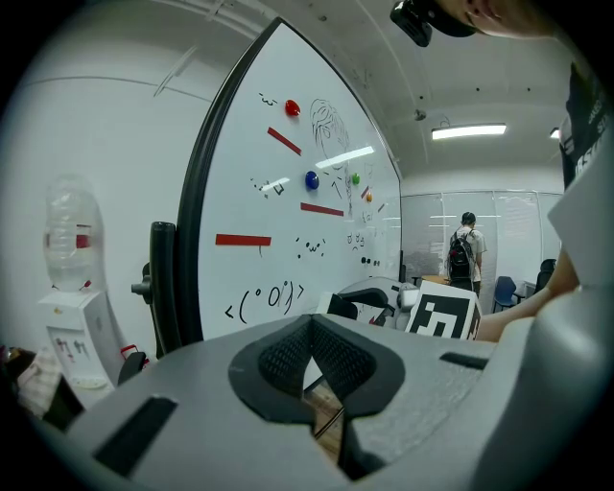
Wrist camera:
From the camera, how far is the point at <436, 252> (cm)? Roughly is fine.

It's roughly 225 cm from the lens.

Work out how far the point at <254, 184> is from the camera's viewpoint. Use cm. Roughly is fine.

Its depth is about 16 cm.

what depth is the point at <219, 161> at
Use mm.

It's 123 mm away.

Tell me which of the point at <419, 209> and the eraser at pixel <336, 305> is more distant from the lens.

The point at <419, 209> is further.

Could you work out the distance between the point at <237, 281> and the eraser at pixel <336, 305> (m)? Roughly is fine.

That's roughly 0.15 m.

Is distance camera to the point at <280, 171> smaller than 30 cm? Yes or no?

yes

